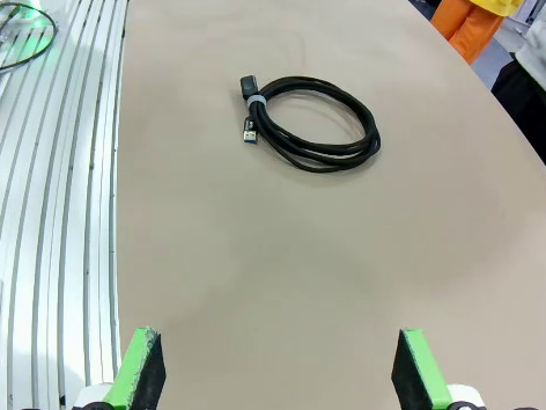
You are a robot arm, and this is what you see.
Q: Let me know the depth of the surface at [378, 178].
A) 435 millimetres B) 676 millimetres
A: A)
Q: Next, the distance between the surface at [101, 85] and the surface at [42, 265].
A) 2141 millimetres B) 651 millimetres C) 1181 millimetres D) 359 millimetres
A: D)
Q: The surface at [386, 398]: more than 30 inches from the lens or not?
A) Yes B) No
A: B)
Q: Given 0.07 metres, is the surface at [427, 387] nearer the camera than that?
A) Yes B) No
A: B)
